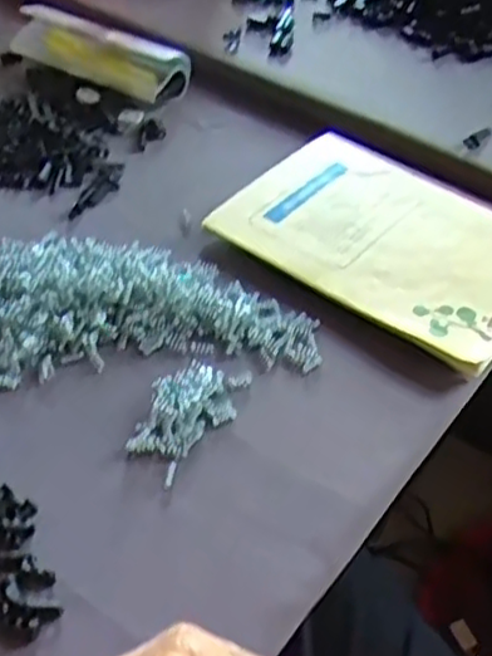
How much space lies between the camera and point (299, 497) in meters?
0.382

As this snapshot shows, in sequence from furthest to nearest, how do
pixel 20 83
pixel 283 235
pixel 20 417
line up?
pixel 20 83 → pixel 283 235 → pixel 20 417

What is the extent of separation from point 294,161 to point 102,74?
21.7 cm

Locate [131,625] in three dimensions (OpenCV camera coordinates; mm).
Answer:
(-51, 132, 344)

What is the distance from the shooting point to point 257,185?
0.543 meters

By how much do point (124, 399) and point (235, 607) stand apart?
13.8 centimetres

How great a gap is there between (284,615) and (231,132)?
0.401 metres

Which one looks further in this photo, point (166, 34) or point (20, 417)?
point (166, 34)

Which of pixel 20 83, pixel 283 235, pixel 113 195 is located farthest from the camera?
pixel 20 83

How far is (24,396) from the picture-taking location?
1.438 feet

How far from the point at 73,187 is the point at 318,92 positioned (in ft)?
0.701

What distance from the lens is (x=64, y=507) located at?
1.258ft

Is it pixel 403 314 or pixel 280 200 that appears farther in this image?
pixel 280 200

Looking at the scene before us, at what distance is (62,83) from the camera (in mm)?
683

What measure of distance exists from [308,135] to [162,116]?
11.8cm

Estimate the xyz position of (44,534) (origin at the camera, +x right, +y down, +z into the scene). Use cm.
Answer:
(-9.5, 9.8, 37.2)

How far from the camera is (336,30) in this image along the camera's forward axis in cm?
71.1

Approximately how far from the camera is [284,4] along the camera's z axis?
749 millimetres

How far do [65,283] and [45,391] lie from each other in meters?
0.070

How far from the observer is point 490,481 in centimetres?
78.8

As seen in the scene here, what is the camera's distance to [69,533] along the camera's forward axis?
0.374m

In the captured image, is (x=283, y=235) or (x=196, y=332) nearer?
(x=196, y=332)

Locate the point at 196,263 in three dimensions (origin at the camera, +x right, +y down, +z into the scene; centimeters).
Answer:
(-3.2, -4.1, 51.1)
